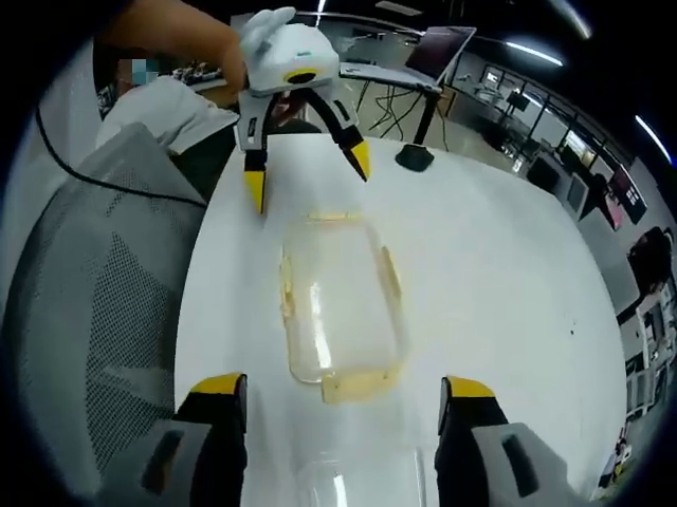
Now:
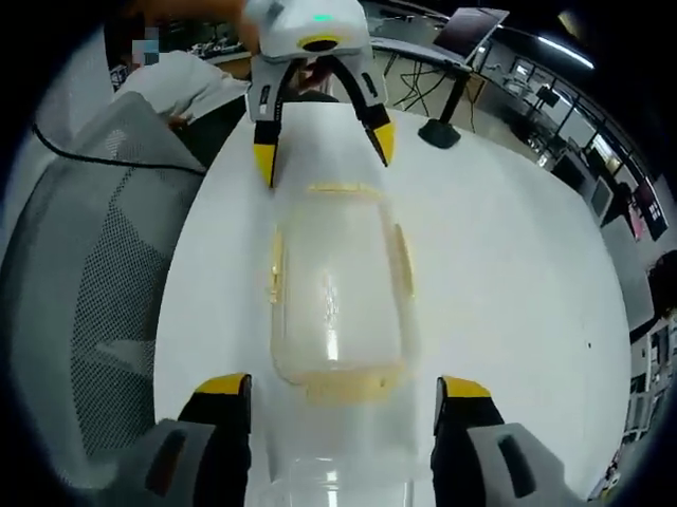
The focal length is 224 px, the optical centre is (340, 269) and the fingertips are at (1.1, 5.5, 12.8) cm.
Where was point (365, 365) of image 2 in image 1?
[366, 363]
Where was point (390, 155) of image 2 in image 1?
[368, 171]
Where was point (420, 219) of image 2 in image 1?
[402, 236]
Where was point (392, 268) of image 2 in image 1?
[382, 282]
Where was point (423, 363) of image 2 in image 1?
[417, 357]
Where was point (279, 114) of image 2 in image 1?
[265, 144]
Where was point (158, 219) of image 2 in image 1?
[164, 250]
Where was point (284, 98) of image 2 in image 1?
[268, 130]
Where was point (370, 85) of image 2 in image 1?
[343, 110]
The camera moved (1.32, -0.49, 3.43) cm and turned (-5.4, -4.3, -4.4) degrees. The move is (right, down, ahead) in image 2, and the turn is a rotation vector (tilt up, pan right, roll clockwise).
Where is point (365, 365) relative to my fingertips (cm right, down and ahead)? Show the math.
Match in image 1: (366, 363)
Lens distortion: small
Corrected for the turn = (366, 363) rotated by (5.4, 4.3, 4.4) degrees = (376, 342)
Disparity in y = 342 − 365 = -23 px
Pixels from centre = 342 − 269 = 73 px
Depth = (focal length × move down − pixels from centre × move ahead) / disparity = (224 × (-0.49) − 73 × 3.43) / (-23) = (-109.76 − 250.39) / (-23) = -360.15 / (-23) = 15.7 cm
Right of the camera ≈ 1.9 cm
Down from the camera ≈ 7.3 cm
Offset = (right, down, depth) − fingertips = (1.9, 7.3, 15.7) − (1.1, 5.5, 12.8) = (0.8, 1.8, 2.9) cm
Is that point where the fingertips would close? no
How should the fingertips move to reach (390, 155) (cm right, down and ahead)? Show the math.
Match in image 1: (368, 171)
Lens distortion: too large to triangulate
Depth ≈ 20.3 cm
Right of the camera ≈ 5.1 cm
Down from the camera ≈ -11.6 cm
Offset = (right, down, depth) − fingertips = (5.1, -11.6, 20.3) − (1.1, 5.5, 12.8) = (4.0, -17.1, 7.5) cm
Is that point where the fingertips would close? no
